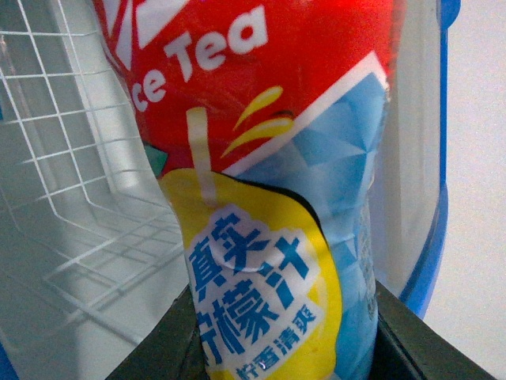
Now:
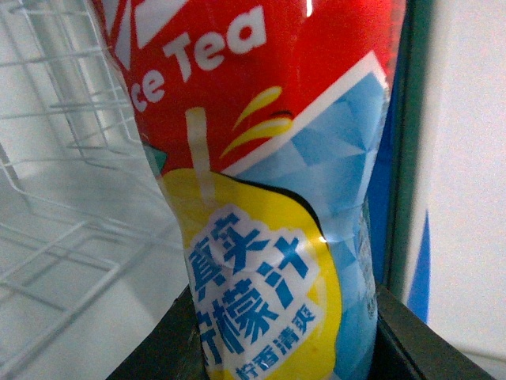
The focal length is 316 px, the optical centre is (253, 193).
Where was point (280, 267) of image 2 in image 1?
moved
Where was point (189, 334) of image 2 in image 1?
on the gripper
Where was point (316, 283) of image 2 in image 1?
moved
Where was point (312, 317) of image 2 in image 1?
moved
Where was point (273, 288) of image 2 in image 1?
moved
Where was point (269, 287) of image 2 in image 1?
moved
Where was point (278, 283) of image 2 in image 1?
moved
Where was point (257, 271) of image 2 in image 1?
moved
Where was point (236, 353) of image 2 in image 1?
moved
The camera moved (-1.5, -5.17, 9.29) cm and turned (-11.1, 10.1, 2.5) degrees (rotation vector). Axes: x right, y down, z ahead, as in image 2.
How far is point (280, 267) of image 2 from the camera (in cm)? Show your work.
Match in image 1: it moved, so can't triangulate
Depth by eye ≈ 6.2 cm
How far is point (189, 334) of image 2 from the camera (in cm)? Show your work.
Match in image 1: it moves with the camera, so can't triangulate
Depth by eye ≈ 6.7 cm
